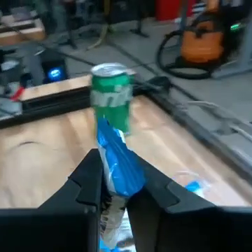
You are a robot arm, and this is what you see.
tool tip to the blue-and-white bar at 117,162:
27 millimeters.
